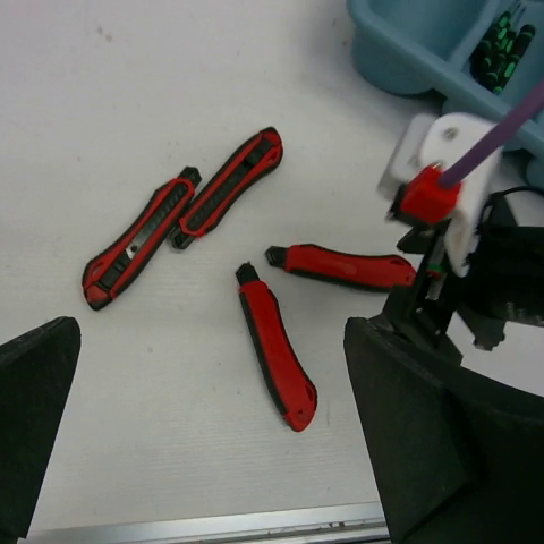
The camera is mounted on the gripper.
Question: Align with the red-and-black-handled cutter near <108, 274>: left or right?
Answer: left

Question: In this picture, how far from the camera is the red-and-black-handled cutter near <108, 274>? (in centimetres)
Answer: 38cm

